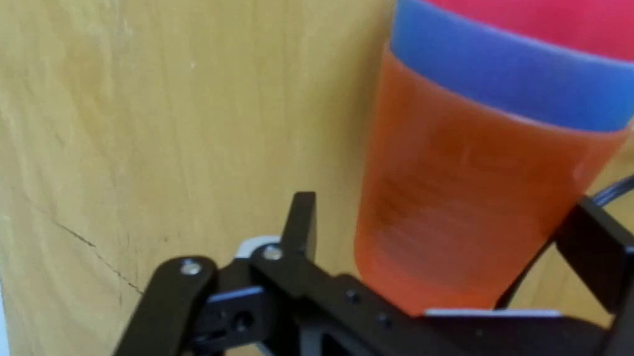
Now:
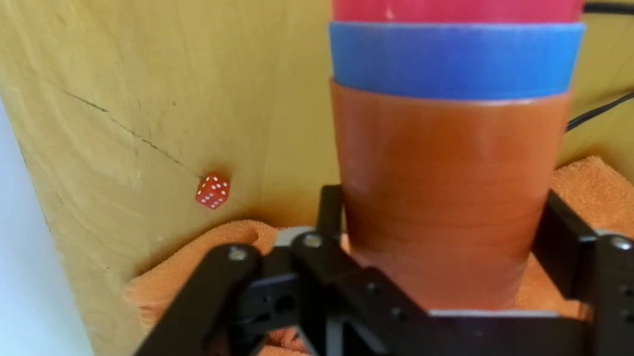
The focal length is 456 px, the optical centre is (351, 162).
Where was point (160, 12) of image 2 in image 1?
[157, 133]
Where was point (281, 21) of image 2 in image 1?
[285, 143]
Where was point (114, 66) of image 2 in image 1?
[106, 193]
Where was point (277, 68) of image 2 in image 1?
[281, 198]
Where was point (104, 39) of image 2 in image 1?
[99, 162]
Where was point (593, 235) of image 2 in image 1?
on the gripper
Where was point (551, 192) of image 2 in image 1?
moved
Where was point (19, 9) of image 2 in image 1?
[22, 129]
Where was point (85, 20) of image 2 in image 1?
[82, 142]
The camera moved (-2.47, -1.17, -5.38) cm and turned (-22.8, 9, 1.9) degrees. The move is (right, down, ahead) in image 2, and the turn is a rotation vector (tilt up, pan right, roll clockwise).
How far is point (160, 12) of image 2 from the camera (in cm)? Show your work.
Match in image 1: (157, 133)
Lens distortion: small
With the camera's turn undone = (157, 133) rotated by (22.8, -9, -1.9) degrees = (30, -68)
Disparity in x = 30 - 160 = -130 px
Pixels from centre = 30 - 351 = -321 px
Depth = (focal length * move right - pixels from centre * move ahead) / disparity = (456 * (-2.47) - (-321) * (-5.38)) / (-130) = (-1126.32 - 1726.98) / (-130) = -2853.3 / (-130) = 21.9 cm
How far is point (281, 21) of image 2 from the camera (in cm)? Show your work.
Match in image 1: (285, 143)
Lens distortion: small
With the camera's turn undone = (285, 143) rotated by (22.8, -9, -1.9) degrees = (193, -54)
Disparity in x = 193 - 281 = -88 px
Pixels from centre = 193 - 351 = -158 px
Depth = (focal length * move right - pixels from centre * move ahead) / disparity = (456 * (-2.47) - (-158) * (-5.38)) / (-88) = (-1126.32 - 850.04) / (-88) = -1976.36 / (-88) = 22.5 cm
